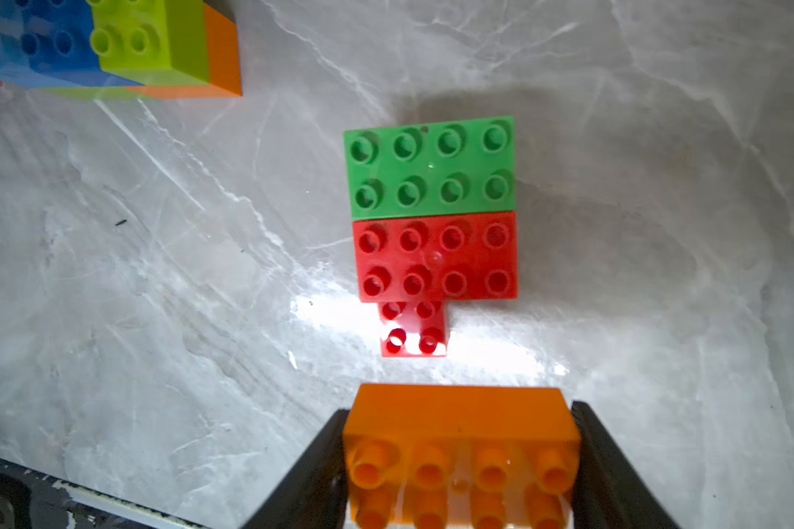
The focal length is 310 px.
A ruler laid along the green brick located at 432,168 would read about six centimetres.
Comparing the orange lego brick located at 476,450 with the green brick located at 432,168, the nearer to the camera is the orange lego brick.
